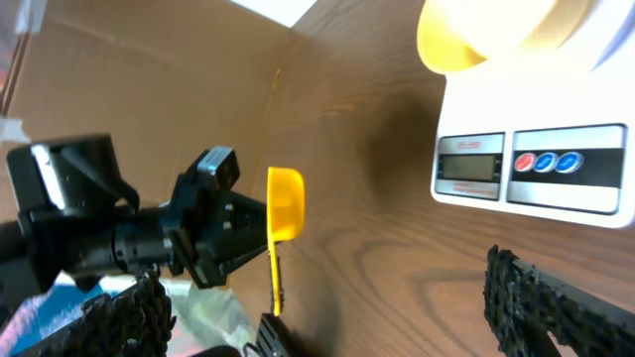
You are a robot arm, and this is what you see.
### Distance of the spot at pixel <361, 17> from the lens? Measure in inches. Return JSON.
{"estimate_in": 22.4}

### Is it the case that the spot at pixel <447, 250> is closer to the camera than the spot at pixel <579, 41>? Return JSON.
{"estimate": false}

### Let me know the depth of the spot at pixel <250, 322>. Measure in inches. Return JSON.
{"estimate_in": 27.9}

